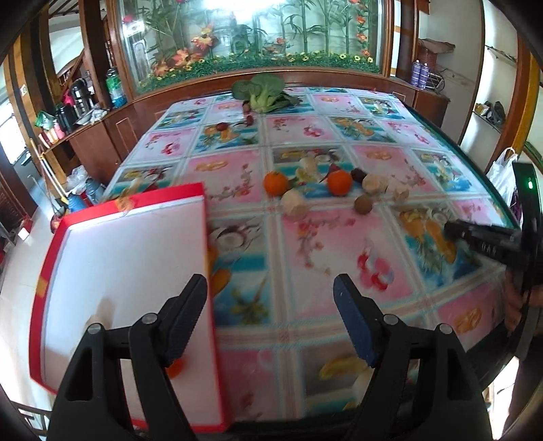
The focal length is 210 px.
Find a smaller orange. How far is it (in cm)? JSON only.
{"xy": [340, 181], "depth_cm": 24.2}
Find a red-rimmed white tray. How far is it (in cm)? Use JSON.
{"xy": [114, 265], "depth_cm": 19.1}
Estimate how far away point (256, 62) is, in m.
1.015
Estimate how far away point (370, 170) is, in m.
0.290
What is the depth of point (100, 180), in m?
1.234
